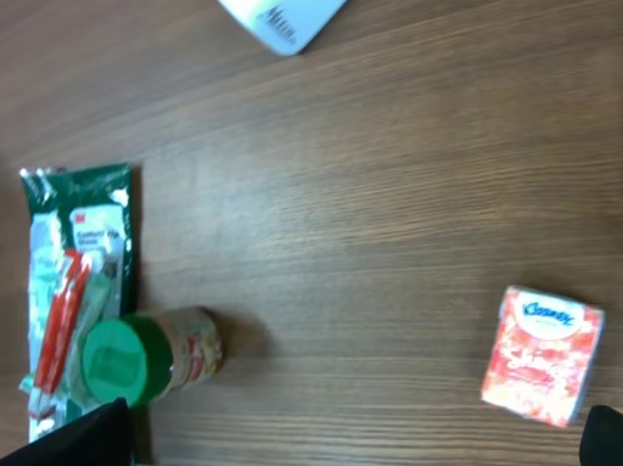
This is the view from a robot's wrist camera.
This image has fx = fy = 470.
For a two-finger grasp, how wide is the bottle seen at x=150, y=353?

~0.061 metres.

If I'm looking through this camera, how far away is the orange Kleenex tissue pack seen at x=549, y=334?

~0.271 metres.

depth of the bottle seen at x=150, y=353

~0.319 metres.

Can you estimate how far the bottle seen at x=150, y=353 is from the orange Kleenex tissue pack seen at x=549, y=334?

~0.260 metres.

